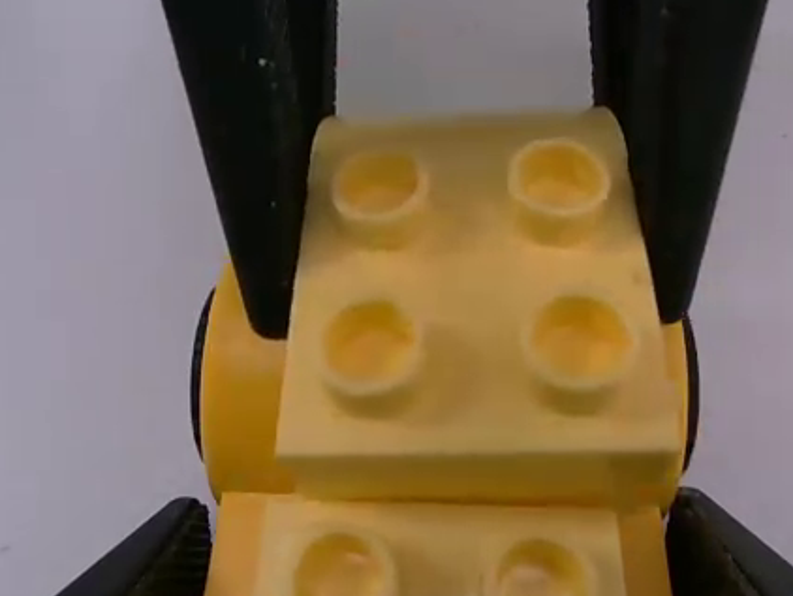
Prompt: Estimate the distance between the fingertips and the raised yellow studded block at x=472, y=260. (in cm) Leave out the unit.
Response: 4.5

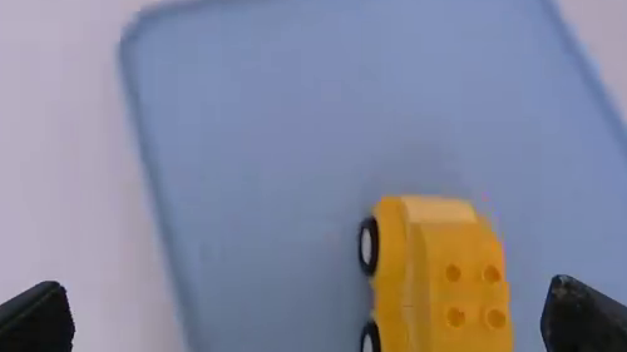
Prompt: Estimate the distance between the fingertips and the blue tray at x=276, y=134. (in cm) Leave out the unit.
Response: 16.3

